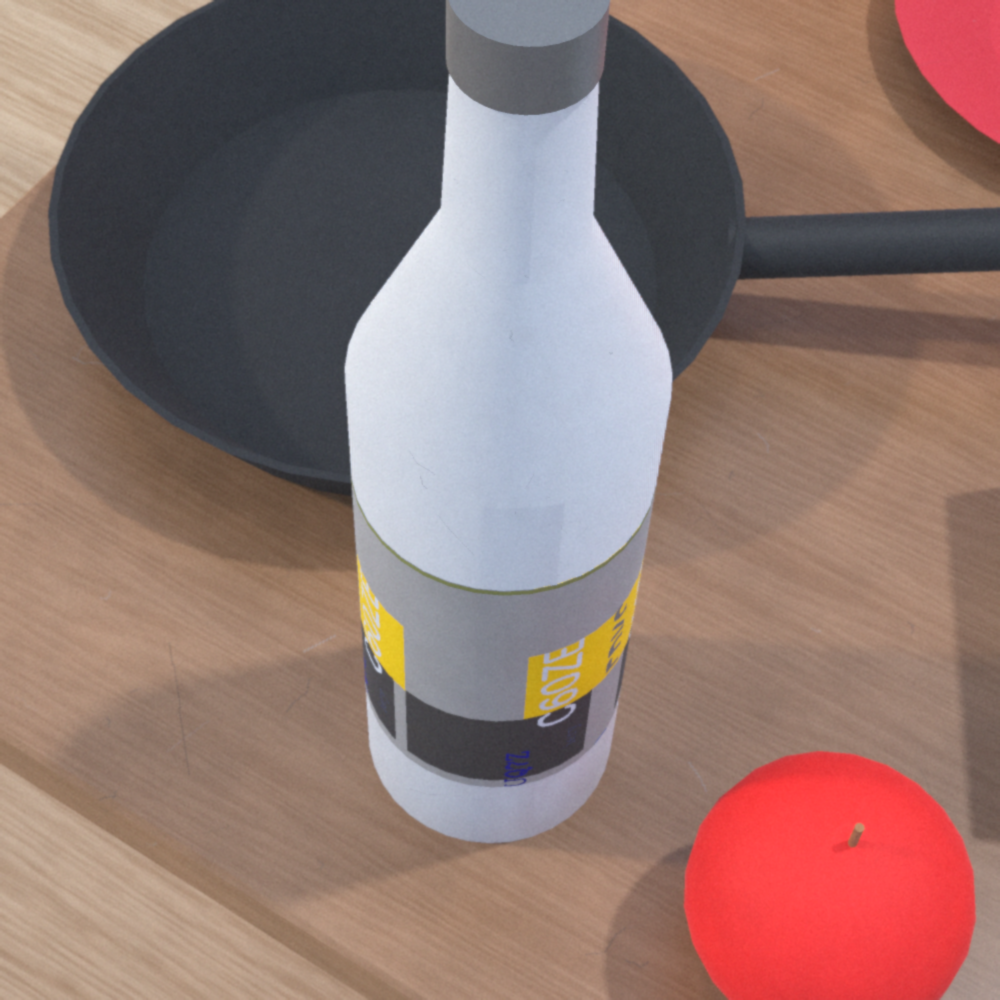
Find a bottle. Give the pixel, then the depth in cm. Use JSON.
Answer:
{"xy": [505, 446], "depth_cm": 41.5}

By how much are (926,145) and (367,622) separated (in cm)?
35.0

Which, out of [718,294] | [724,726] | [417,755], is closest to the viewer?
[417,755]

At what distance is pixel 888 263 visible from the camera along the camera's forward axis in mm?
650

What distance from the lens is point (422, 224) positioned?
2.323 feet

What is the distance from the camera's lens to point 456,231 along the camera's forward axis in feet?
1.278

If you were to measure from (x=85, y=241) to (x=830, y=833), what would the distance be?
0.331 meters

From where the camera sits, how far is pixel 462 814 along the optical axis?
56.4 cm

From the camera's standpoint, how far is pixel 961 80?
0.743 m

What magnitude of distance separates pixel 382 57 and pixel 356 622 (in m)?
0.243

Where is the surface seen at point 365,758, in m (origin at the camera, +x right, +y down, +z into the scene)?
(-0.042, 0.080, 0.593)

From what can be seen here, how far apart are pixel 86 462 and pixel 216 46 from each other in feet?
0.567

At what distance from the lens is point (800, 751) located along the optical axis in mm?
598

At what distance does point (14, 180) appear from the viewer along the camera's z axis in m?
1.856

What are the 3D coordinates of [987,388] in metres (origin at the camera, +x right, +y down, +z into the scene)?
(0.173, -0.040, 0.679)

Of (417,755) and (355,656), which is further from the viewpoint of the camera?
(355,656)

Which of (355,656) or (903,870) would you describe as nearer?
(903,870)

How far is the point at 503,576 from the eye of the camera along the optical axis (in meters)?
0.448
